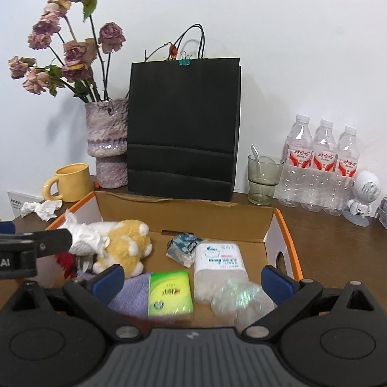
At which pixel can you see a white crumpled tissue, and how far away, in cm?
(86, 235), 24.7 cm

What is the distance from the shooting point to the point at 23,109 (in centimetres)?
72.9

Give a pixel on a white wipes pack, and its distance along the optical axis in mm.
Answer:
(218, 262), 266 mm

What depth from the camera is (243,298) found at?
0.20 meters

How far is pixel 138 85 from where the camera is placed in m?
0.46

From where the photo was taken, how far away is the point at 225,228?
1.236 feet

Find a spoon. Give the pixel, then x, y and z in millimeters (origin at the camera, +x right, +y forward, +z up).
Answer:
[255, 152], at (159, 552, 109)

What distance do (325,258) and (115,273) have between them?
37.4 cm

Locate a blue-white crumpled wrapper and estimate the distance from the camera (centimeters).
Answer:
(182, 245), 33.2 centimeters

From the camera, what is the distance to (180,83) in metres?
0.44

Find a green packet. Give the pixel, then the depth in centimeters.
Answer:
[171,293], 23.8 centimeters

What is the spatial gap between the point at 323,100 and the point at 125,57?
55.3 cm

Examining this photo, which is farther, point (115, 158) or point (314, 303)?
point (115, 158)

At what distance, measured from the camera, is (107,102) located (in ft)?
1.60

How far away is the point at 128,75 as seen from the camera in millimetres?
564

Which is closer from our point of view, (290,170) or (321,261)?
(321,261)

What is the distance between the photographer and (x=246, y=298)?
0.19 metres

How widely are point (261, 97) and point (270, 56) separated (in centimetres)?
11.5

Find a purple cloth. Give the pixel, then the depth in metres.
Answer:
(130, 295), 0.240 metres

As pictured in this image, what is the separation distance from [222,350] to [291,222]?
0.46 m

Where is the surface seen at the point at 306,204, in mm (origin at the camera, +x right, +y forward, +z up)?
(292, 519, -25)

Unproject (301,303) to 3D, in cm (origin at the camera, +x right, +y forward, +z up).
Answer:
(4.0, 6.6, -3.9)

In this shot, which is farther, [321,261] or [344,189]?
[344,189]
